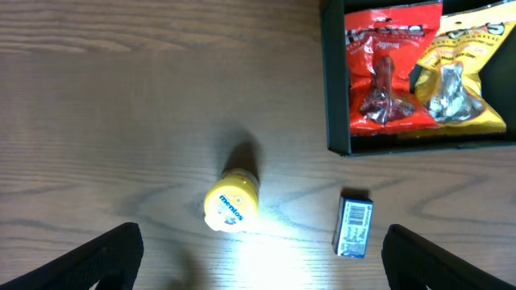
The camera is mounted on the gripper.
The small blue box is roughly 0.041 metres across.
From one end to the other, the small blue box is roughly 0.076 metres.
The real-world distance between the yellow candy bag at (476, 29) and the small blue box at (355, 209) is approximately 0.245 metres.
